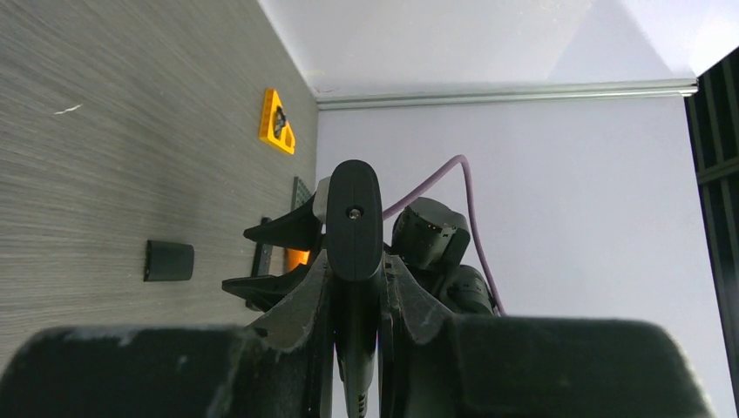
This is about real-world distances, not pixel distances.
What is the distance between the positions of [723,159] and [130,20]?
9.765 feet

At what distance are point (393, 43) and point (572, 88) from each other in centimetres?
48.3

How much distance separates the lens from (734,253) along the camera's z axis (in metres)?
2.151

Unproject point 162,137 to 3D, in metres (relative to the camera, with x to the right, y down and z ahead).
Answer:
(-0.213, -0.075, 0.385)

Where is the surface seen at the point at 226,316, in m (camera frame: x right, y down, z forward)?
(-0.193, 0.143, 0.504)

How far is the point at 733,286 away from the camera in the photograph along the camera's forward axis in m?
2.161

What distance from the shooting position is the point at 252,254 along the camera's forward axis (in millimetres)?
588

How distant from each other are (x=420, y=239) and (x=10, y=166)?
1.020ft

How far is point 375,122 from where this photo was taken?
3.332ft

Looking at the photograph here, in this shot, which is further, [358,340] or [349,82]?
[349,82]

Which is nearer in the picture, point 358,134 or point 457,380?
point 457,380

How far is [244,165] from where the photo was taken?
0.566 meters

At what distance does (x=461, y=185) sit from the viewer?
97.3 centimetres

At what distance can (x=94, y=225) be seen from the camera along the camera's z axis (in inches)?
11.89

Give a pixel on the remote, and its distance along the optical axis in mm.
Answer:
[354, 218], 98 mm

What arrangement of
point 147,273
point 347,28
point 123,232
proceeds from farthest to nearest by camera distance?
point 347,28 → point 147,273 → point 123,232

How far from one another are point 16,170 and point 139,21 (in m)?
0.190

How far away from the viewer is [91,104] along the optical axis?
300 millimetres
